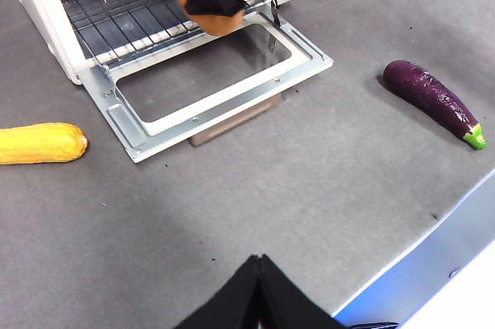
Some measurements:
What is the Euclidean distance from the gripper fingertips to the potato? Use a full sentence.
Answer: The separation between the fingertips and the potato measures 14.0 inches.
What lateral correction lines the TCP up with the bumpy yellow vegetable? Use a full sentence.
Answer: The lateral shift required before the jaws line up with the bumpy yellow vegetable is 9.7 inches to the left.
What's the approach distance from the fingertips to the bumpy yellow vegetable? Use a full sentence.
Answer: In the pointing direction, the distance still to close between the jaws and the bumpy yellow vegetable is 12.1 inches.
